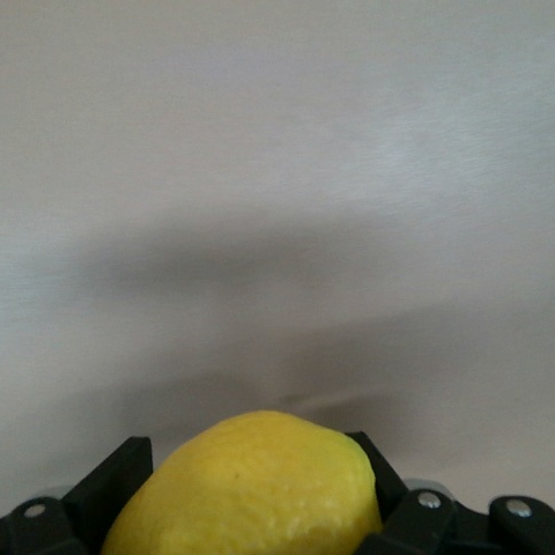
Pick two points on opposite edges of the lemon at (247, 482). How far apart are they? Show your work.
True size ≈ 6.2 cm
Edge pixels: (145, 482), (374, 482)
Apparent size = 374 - 145 = 229 px
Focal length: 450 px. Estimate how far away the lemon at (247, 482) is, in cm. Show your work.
Distance = focal length * true size / apparent size = 450 * 6.2 / 229 = 12.2 cm
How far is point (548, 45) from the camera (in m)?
0.166
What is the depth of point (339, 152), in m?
0.180
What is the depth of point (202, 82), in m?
0.181
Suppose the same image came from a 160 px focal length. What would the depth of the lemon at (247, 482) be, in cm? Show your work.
Distance = focal length * true size / apparent size = 160 * 6.2 / 229 = 4.3 cm
